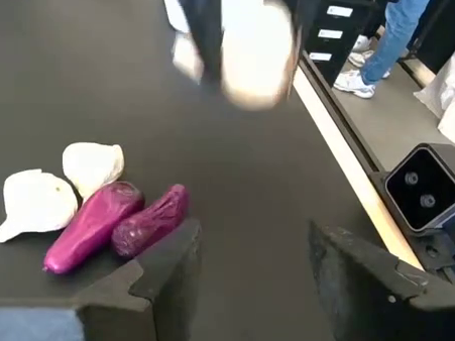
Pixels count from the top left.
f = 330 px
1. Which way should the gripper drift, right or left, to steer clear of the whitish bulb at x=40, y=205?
right
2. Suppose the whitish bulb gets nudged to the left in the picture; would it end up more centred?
no
